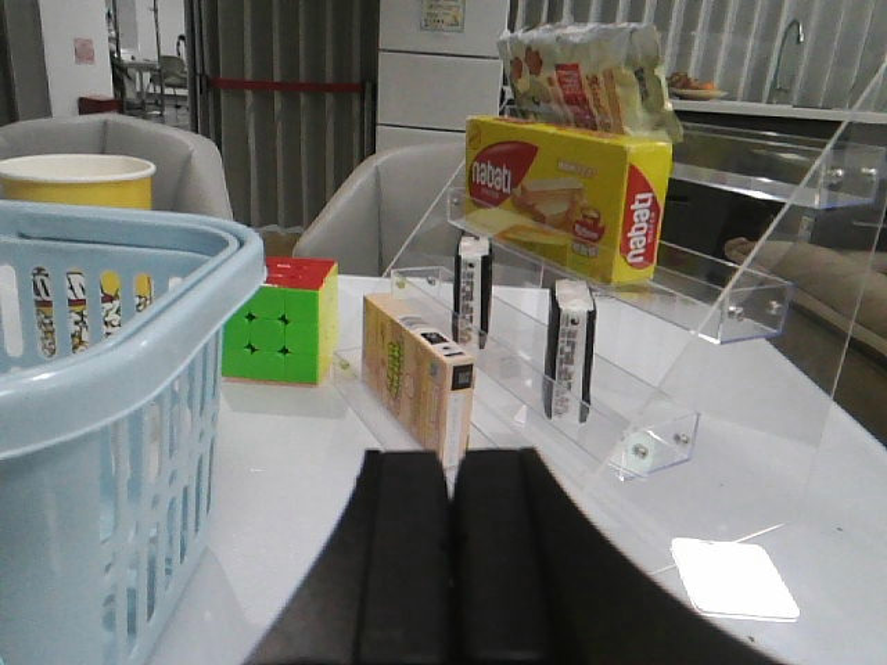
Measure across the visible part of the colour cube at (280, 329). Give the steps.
Physical span ≈ 11.4 cm
Edges: (278, 380), (285, 258)
Apparent span = √((285 - 278)² + (380 - 258)²) = 122 px
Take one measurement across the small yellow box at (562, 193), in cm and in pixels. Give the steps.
Physical span ≈ 9.3 cm
Edges: (552, 261), (572, 128)
Apparent span = √((572 - 552)² + (261 - 128)²) = 134 px
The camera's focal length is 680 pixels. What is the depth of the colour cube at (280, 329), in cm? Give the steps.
Depth = focal length × physical span / apparent span = 680 × 11.4 / 122 = 63.5 cm
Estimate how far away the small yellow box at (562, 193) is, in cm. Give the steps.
Depth = focal length × physical span / apparent span = 680 × 9.3 / 134 = 47.2 cm
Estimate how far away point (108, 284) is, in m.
0.385
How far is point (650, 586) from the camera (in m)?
0.078
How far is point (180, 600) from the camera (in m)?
0.362
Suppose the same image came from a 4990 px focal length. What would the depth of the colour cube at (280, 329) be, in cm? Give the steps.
Depth = focal length × physical span / apparent span = 4990 × 11.4 / 122 = 466.3 cm
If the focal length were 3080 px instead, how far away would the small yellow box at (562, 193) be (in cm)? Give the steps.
Depth = focal length × physical span / apparent span = 3080 × 9.3 / 134 = 213.8 cm
